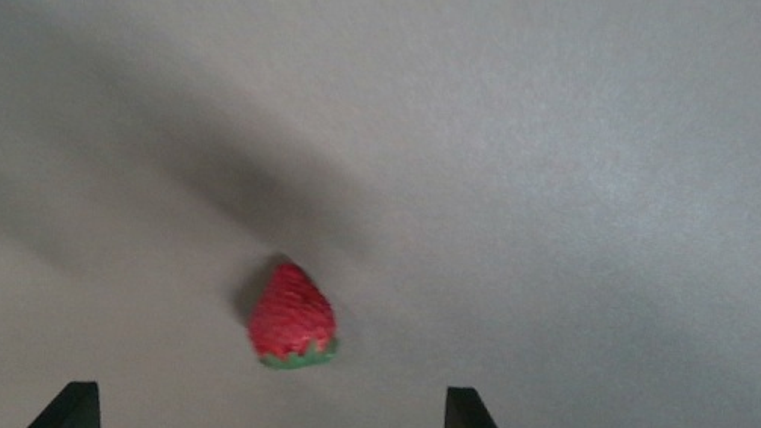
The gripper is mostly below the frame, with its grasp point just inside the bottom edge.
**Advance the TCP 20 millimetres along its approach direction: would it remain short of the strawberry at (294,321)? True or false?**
true

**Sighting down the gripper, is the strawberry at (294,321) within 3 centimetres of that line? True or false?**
true

